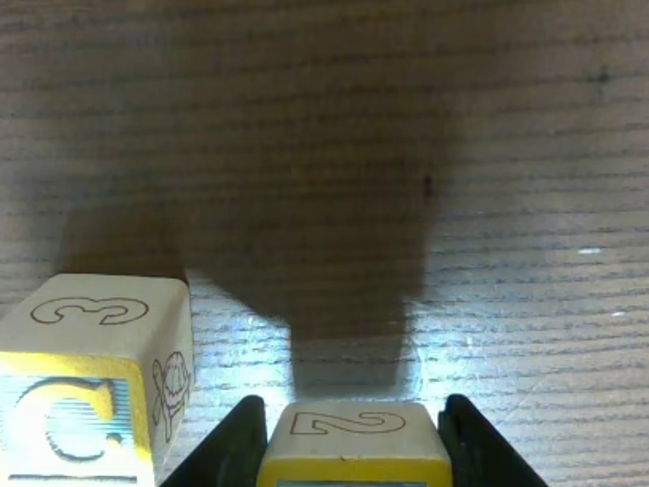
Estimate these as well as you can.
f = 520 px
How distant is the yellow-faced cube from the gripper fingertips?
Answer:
2.3 centimeters
